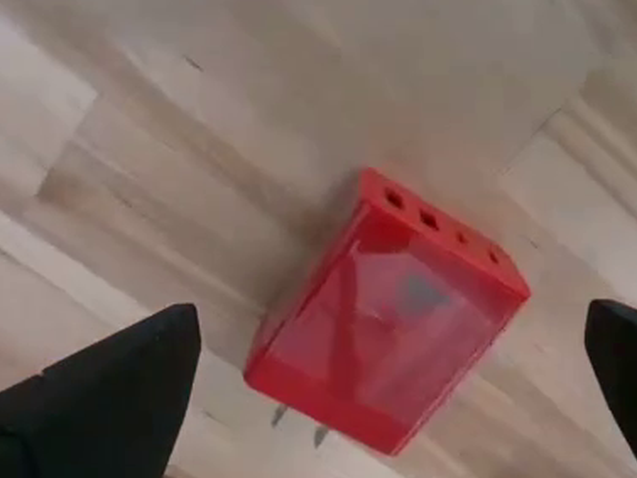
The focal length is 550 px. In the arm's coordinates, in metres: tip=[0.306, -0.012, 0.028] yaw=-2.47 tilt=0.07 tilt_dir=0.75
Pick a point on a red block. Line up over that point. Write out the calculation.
Red block: pixel (386, 335)
Spot straight below the gripper: (404, 280)
Gap right in the image ≈ -0.004 m
Gap up in the image ≈ -0.015 m
Image right, in the arm's axes = (cos(yaw), sin(yaw)) = (cos(-2.47), sin(-2.47)) = (-0.783, -0.622)
Image up, in the arm's axes = (-sin(yaw), cos(yaw)) = (0.622, -0.783)
Move = gap right × image right + gap up × image up = -0.004 × (-0.783, -0.622) + (-0.015) × (0.622, -0.783) = (-0.006, 0.014) m
Target = tip + move = (0.306, -0.012) + (-0.006, 0.014) = (0.300, 0.002) m
Length of the move = √((-0.006)² + 0.014²) = 0.015 m
Lined up before moving (within 0.02 m)? 0.015 < 0.02, so yes
